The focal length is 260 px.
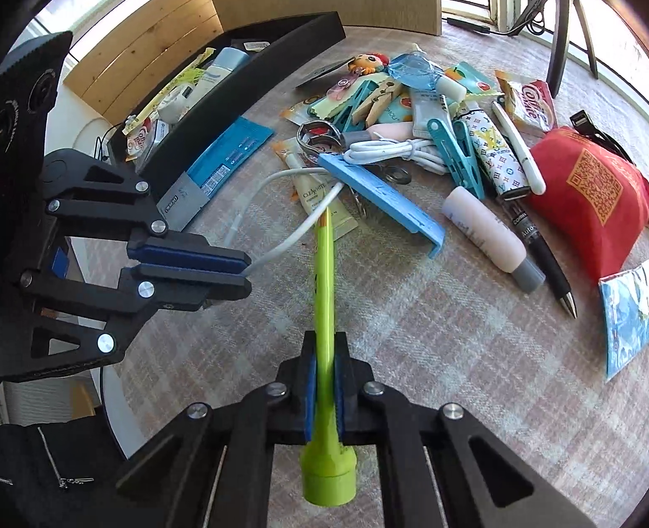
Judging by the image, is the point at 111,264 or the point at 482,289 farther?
the point at 111,264

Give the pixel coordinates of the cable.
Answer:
[299, 235]

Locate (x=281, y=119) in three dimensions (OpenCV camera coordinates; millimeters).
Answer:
(-41, -141, 222)

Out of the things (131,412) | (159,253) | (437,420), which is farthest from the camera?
(131,412)

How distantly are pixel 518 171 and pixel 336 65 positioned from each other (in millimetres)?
173

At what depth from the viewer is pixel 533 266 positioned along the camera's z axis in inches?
4.07

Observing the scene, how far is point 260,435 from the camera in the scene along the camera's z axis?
0.057m

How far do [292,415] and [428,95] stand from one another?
0.192 m

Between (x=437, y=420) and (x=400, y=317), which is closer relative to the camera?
(x=437, y=420)

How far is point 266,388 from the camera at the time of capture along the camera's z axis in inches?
3.08

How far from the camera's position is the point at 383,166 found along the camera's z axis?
162 mm

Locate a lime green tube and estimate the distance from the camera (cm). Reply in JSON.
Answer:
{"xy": [327, 252], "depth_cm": 12.3}

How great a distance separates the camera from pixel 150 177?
0.212 m

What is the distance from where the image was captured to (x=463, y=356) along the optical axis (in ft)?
0.378

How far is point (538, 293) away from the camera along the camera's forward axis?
0.362 feet

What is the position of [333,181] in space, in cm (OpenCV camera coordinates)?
(0.5, -5.2, 15.8)

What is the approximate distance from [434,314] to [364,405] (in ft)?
0.243

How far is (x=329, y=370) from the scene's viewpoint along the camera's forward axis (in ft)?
0.324

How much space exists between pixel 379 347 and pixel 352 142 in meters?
0.120
